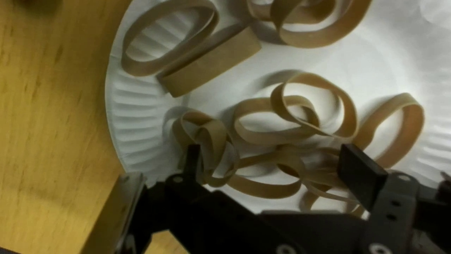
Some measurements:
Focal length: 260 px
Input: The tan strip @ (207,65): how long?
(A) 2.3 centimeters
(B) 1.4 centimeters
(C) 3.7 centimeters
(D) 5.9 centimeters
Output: (D)
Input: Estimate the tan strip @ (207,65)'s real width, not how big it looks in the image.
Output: 1.5 centimeters.
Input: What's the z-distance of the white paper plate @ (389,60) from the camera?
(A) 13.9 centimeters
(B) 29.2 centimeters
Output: (A)
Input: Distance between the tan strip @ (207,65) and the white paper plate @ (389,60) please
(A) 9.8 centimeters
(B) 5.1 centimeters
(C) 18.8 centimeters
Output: (A)
